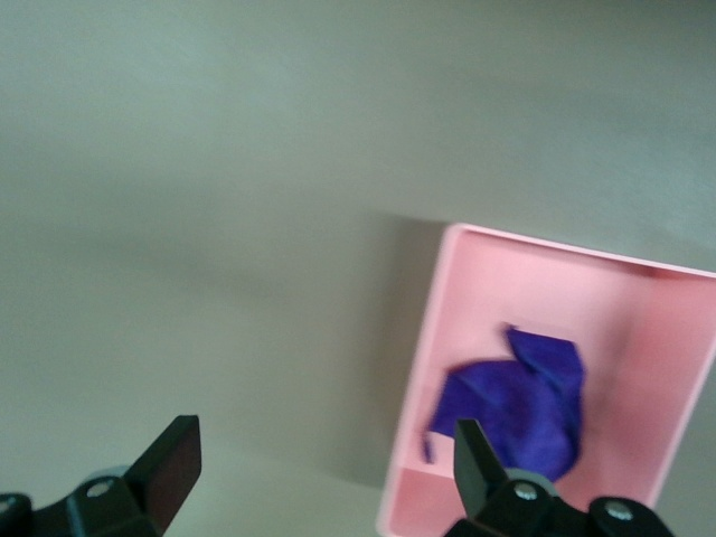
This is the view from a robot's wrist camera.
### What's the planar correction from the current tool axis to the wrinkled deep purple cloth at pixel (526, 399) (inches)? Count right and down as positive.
7.5, 4.4

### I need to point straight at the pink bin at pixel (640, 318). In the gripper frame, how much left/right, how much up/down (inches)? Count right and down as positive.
12.6, 1.1

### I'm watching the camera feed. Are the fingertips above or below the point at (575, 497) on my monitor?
above

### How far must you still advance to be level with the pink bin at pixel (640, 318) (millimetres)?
301

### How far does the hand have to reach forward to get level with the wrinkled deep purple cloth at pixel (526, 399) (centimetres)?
28.4

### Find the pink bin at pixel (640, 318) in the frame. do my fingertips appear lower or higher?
lower

